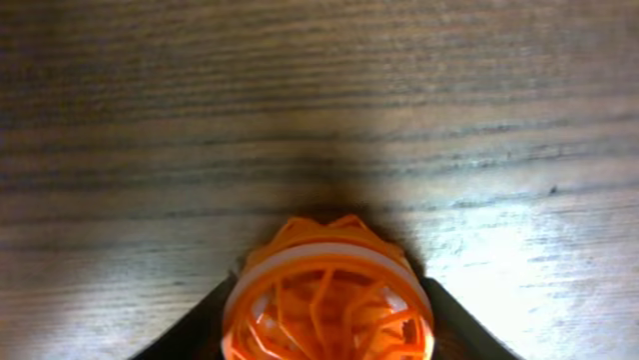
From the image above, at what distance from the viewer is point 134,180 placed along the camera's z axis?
0.295ft

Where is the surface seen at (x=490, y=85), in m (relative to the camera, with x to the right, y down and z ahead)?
(0.043, -0.023, 0.080)

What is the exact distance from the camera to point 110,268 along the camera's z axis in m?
0.099

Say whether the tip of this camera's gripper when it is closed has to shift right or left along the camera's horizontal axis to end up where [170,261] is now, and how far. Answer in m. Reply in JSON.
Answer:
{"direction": "left", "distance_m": 0.044}

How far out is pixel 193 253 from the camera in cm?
9.6

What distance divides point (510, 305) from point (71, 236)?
135 millimetres

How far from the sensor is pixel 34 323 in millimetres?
106

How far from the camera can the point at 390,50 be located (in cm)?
7.8

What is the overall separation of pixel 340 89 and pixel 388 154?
21 mm

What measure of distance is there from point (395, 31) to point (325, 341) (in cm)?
7.5

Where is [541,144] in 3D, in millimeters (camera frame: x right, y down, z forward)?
(59, -9, 84)

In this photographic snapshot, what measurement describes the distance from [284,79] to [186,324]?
6.0 centimetres

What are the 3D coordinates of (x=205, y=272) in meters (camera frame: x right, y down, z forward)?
(-0.034, 0.028, 0.098)

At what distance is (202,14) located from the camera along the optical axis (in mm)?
77

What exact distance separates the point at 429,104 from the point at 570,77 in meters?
0.035

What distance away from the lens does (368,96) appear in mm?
82

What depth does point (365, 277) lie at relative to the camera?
7.7 centimetres

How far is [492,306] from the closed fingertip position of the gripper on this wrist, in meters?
0.055

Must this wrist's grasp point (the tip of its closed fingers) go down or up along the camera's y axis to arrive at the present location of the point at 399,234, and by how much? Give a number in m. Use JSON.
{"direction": "up", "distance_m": 0.019}

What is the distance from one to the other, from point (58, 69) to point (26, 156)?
0.088 feet

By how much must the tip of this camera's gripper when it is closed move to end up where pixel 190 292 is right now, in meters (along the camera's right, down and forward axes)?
(-0.039, 0.001, 0.006)

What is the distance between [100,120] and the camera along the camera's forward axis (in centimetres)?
8.5
